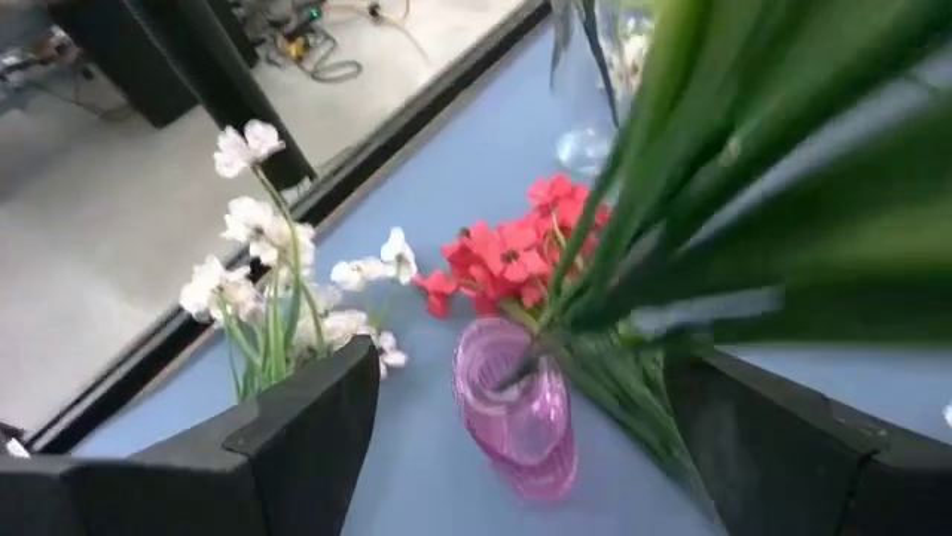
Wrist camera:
### What's the depth of the white flower at <397, 255> in this frame? Measure in inches. Just the number.
12.7

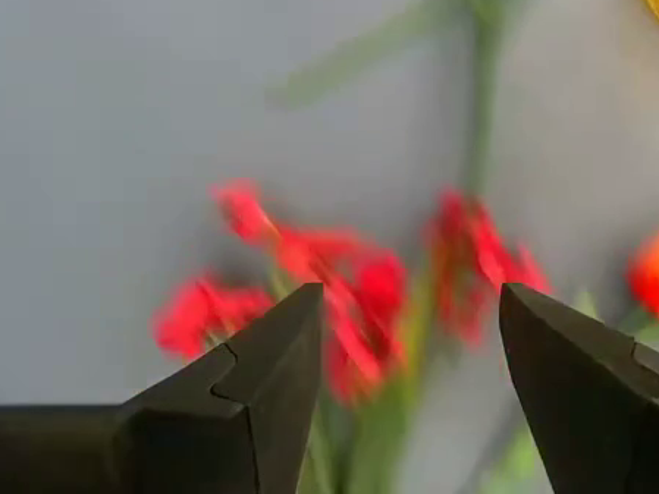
### What's the depth of the red flower at <207, 310> in this frame? Measure in inches. Just the number.
7.7

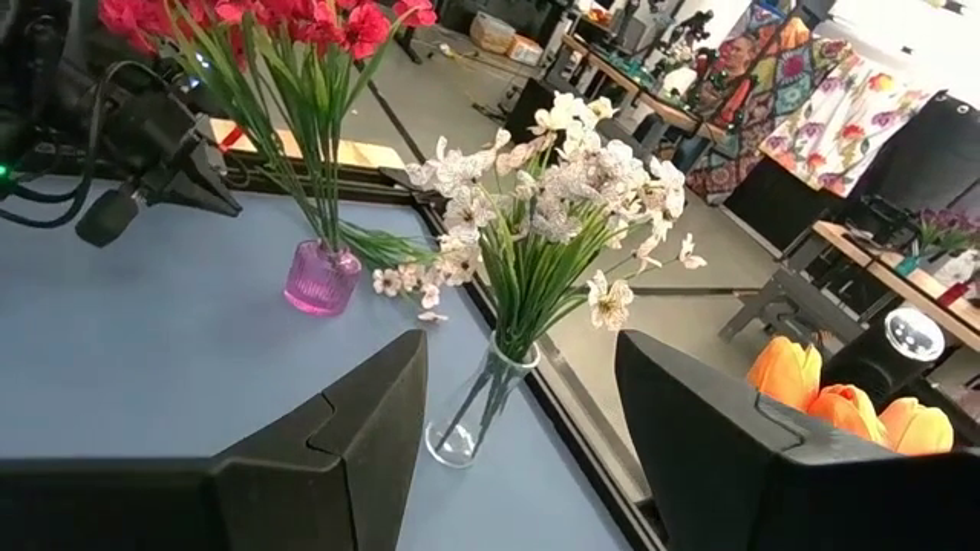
### What's the depth of the orange tulip at <916, 423> in this frame? Measure in inches. Just the number.
9.6

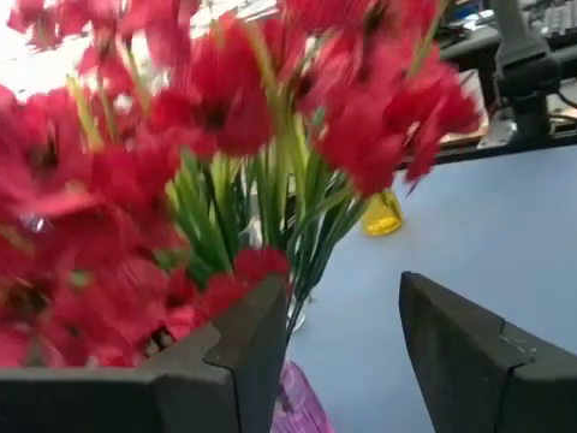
### What's the depth of the pink vase at <298, 413> in this frame? Measure in inches. Just the number.
11.6

